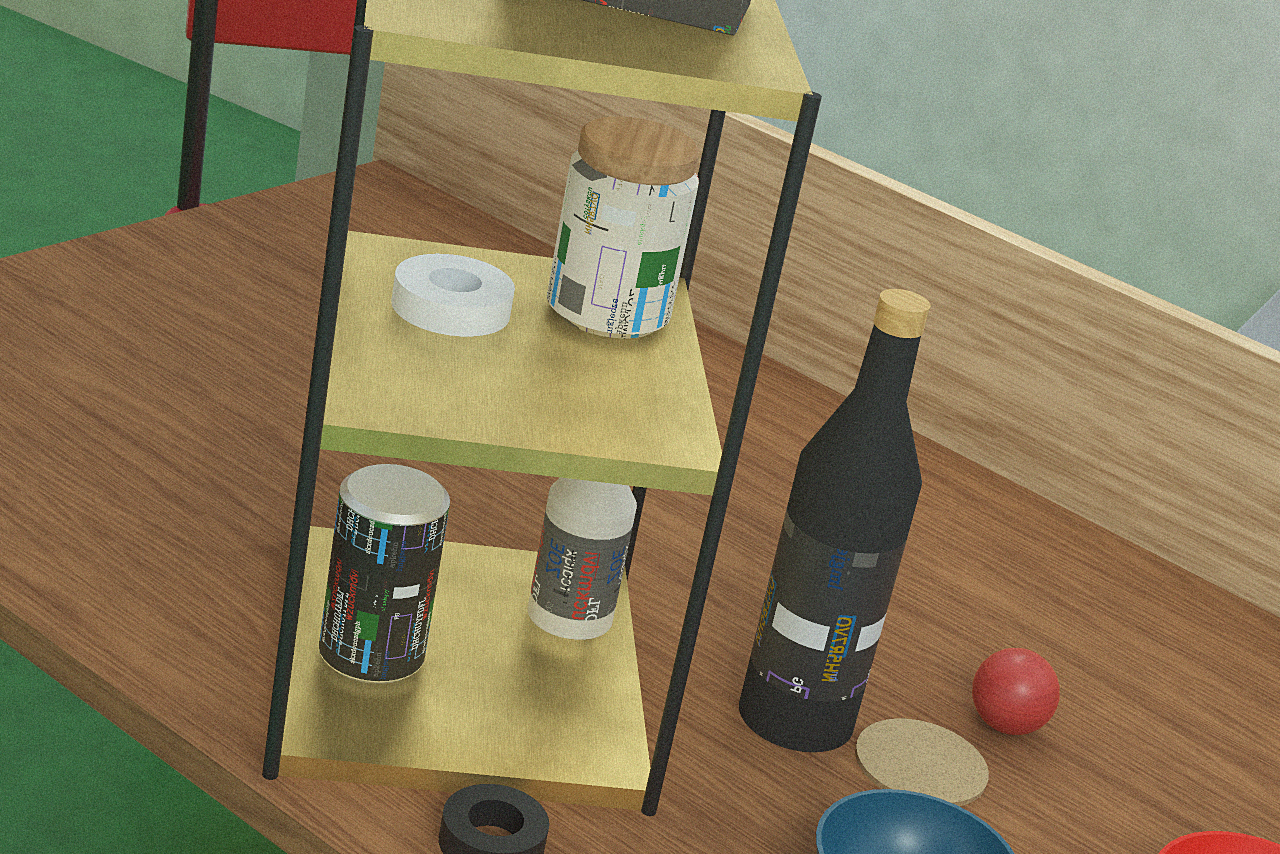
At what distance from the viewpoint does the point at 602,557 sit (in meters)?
1.407

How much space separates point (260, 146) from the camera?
165.38 inches

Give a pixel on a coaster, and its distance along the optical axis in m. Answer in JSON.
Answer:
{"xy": [922, 760], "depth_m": 1.406}

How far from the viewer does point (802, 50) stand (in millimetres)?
3682

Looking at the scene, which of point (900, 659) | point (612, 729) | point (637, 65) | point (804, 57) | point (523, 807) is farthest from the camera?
point (804, 57)

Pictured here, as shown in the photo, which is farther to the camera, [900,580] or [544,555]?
[900,580]

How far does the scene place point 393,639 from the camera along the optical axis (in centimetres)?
133.5

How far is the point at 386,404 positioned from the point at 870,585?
1.078ft

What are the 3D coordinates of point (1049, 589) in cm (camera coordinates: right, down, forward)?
(30.2, 12.0, 163.1)

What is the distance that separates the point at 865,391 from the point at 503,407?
224 mm

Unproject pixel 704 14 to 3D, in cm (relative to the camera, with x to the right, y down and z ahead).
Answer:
(3.4, -21.6, 116.0)

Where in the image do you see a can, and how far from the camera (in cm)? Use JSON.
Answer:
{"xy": [383, 573], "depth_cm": 131.0}

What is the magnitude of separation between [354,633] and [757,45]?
1.431 feet

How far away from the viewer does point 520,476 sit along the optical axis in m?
1.636

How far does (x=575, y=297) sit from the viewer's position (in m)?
1.316

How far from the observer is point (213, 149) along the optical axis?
13.609 ft

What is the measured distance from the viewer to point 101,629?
1.377 metres

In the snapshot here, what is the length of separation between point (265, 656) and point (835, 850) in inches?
14.78

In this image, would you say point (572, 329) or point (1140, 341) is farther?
point (1140, 341)
